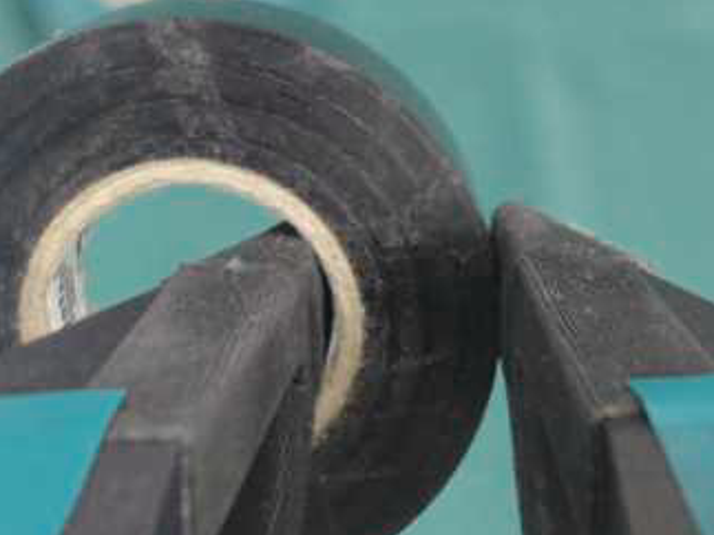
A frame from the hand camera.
Ranking the point at (x=213, y=445) and the black tape roll near (x=186, y=140) by depth, the farther comes out as the black tape roll near (x=186, y=140).
From the viewpoint of this photo, the point at (x=648, y=507) is 9 cm away.
Out of the point at (x=520, y=80) and the point at (x=124, y=166), the one further from the camera is the point at (x=520, y=80).
